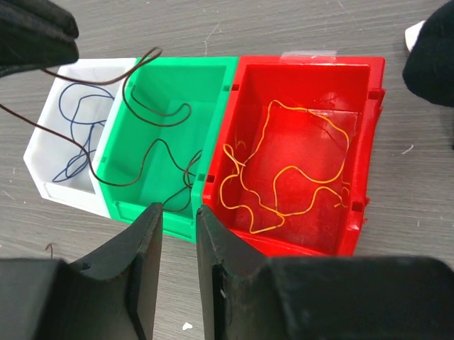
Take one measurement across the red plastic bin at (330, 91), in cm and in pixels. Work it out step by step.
True size ~ 11.8 cm
Edge pixels: (217, 140), (369, 163)
Size in pixels = sqrt((369 - 217)**2 + (163 - 140)**2) = 154 px
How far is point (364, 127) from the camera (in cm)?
22.9
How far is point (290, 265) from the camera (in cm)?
3.4
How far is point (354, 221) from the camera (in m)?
0.214
